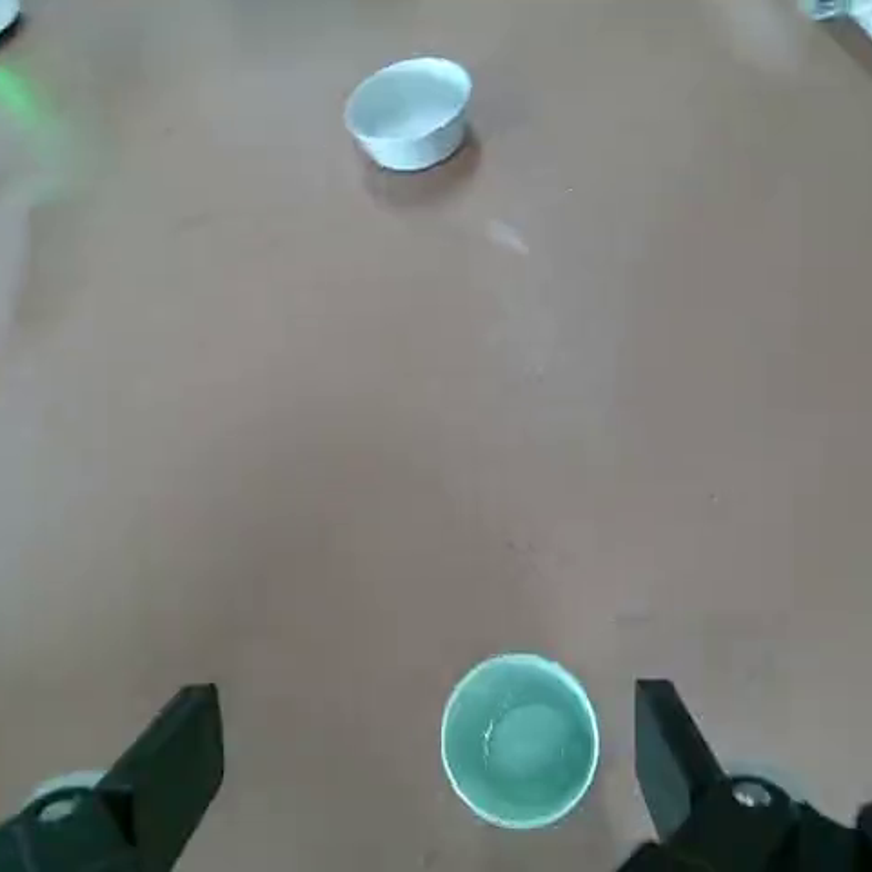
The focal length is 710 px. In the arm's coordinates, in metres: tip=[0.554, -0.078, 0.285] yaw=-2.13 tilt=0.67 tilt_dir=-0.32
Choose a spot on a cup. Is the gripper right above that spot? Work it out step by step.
Cup: pixel (520, 738)
Going straight down, the gripper lands at: (547, 781)
Offset right in the image ~ -0.016 m
Offset up in the image ~ 0.023 m
Image right, in the arm's axes = (cos(yaw), sin(yaw)) = (cos(-2.13), sin(-2.13)) = (-0.531, -0.848)
Image up, in the arm's axes = (-sin(yaw), cos(yaw)) = (0.848, -0.531)
Move = offset right * image right + offset up * image up = -0.016 * (-0.531, -0.848) + 0.023 * (0.848, -0.531) = (0.028, 0.001) m
Goal = tip + move = (0.554, -0.078) + (0.028, 0.001) = (0.582, -0.077) m
Length of the move = sqrt(0.028**2 + 0.001**2) = 0.028 m
Lined up (within 0.02 m)? 0.028 >= 0.02, so no
